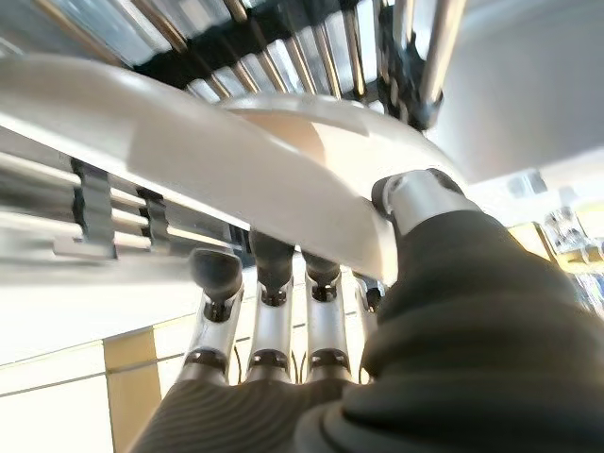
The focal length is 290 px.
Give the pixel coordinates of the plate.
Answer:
(188, 142)

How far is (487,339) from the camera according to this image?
4.5 centimetres

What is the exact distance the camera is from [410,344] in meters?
0.051

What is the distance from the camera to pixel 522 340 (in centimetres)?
4.3

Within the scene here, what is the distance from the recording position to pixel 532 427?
0.038 meters

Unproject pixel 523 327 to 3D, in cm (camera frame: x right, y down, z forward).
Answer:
(3.4, 1.5, 4.4)

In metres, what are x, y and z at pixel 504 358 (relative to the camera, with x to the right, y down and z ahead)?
(0.030, 0.019, 0.043)

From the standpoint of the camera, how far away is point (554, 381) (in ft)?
0.129

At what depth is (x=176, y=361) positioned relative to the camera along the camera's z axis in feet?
1.758

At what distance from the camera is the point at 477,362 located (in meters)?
0.045

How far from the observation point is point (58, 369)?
0.589m
